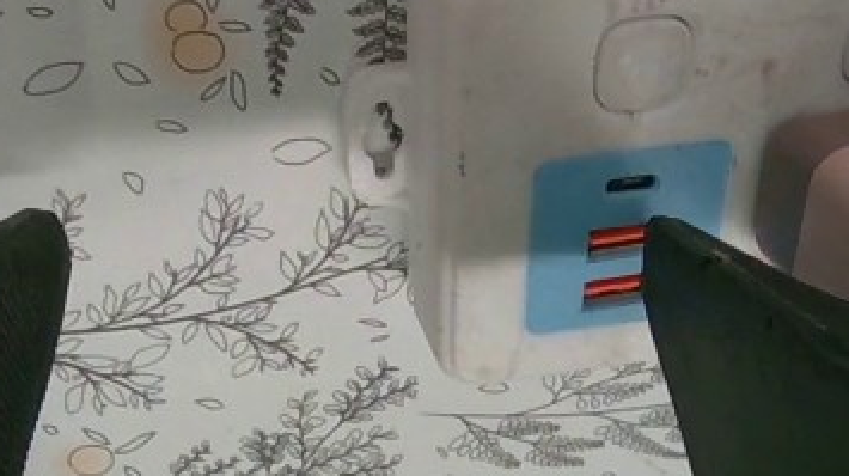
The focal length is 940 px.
Q1. what's the side-to-side gap from the fingers to the white power strip
[cm] No need to be exact. Number only. Positive means right.
A1. 4

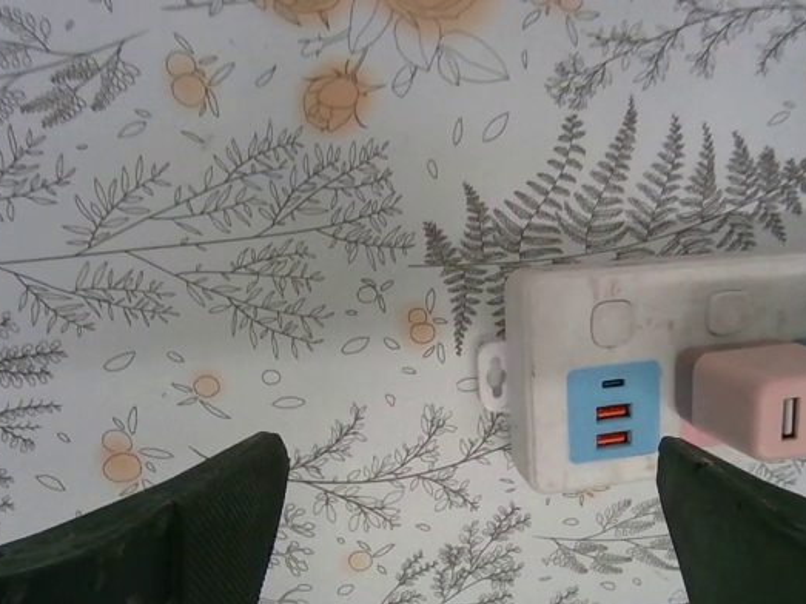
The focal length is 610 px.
Q2. what's the side-to-side gap from the fingers to the pink plug
[cm] No need to be exact. Number only. Count right as positive.
A2. 9

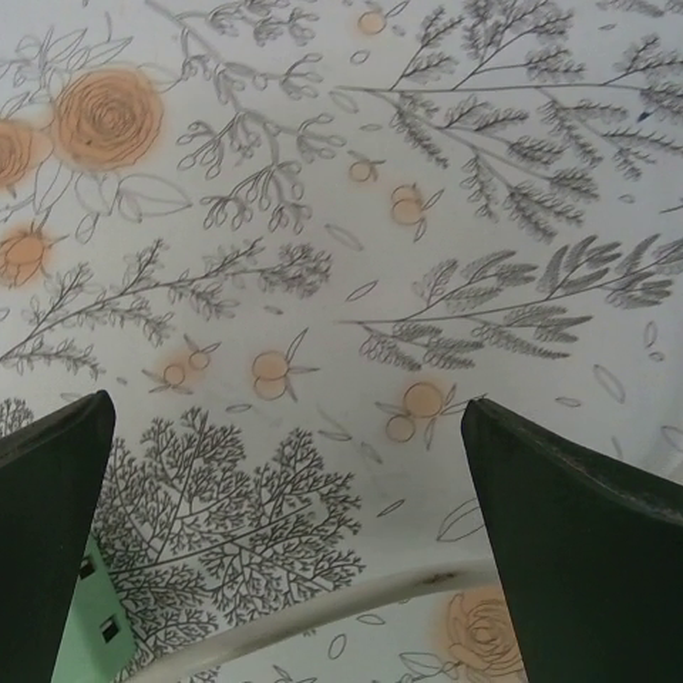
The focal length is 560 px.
Q3. what's the side-to-side gap from the fingers to the green charger plug
[cm] No need to be exact. Number only. Positive means right.
A3. -5

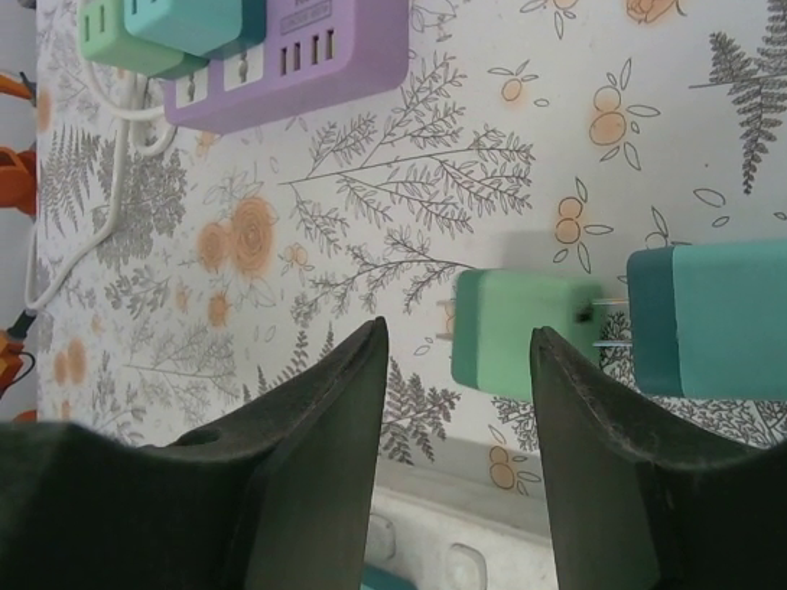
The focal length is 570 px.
Q4. what's the side-to-side gap from the fingers to the socket strip seen at (335, 48)
[cm] No need to be exact. Number only. Count right as positive.
A4. -5

